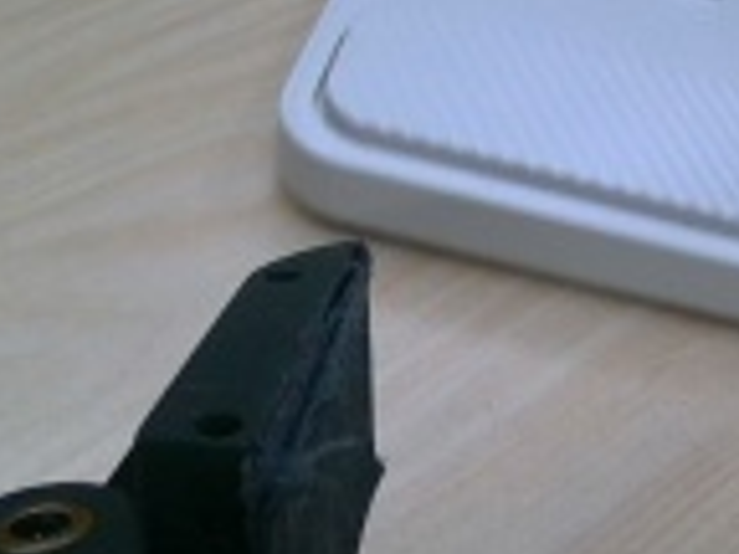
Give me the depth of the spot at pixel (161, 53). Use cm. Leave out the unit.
23.3
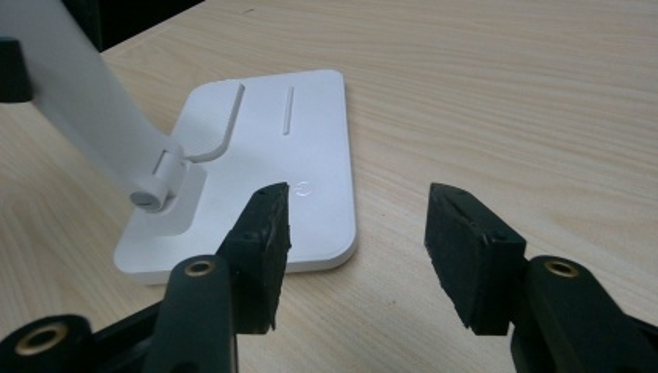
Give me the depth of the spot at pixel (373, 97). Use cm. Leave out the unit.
25.2
